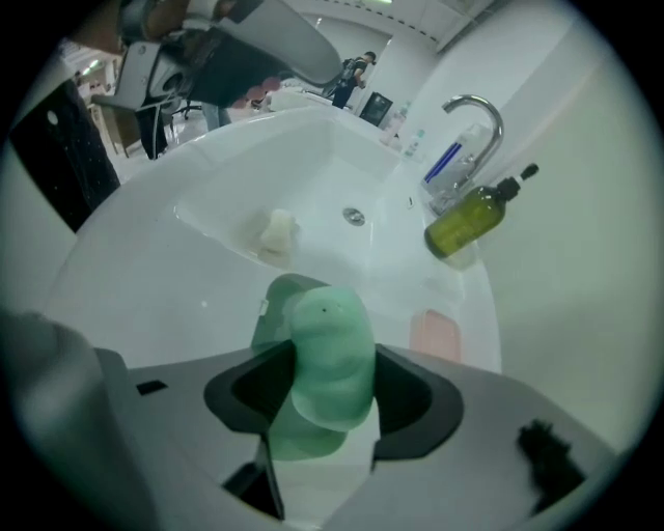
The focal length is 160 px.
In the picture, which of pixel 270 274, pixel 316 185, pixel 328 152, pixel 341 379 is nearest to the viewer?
pixel 341 379

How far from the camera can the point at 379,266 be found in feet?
1.035

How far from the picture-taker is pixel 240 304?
0.099 metres

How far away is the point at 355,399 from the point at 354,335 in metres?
0.041

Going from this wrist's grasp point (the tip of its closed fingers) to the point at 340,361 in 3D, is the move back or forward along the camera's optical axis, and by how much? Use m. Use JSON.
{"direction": "back", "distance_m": 0.023}

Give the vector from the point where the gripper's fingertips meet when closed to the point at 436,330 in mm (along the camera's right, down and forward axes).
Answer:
(125, 20, 49)

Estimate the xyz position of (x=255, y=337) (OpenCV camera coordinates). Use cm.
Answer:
(-5.3, 4.8, 9.4)

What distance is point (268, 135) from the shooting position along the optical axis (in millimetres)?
244

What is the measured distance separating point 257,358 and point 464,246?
268 millimetres

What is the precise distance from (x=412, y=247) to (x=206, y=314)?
0.279 metres

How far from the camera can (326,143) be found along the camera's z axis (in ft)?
1.561

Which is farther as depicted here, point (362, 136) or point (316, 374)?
point (362, 136)

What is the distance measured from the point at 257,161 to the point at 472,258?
42.5 cm

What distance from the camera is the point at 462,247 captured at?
191 mm

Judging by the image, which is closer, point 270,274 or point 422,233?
point 270,274

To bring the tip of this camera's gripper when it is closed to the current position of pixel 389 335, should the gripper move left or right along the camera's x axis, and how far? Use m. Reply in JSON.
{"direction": "right", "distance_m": 0.063}

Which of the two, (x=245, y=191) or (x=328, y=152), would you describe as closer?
(x=245, y=191)

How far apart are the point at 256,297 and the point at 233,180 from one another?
8.51 inches

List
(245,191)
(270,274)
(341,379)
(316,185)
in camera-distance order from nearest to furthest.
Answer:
(341,379) → (270,274) → (245,191) → (316,185)

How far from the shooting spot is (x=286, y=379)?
8.0 centimetres

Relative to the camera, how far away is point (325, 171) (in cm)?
46.3

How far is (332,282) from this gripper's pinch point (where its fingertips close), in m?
0.199

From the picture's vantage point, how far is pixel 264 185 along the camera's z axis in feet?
0.905

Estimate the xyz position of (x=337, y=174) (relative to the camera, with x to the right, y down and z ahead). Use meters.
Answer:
(0.012, -0.309, 0.479)

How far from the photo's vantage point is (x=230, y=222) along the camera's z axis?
21.9cm

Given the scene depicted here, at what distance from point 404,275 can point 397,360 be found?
17.6cm

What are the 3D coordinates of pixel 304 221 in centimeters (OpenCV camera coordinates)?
(-6.8, -10.6, 35.0)
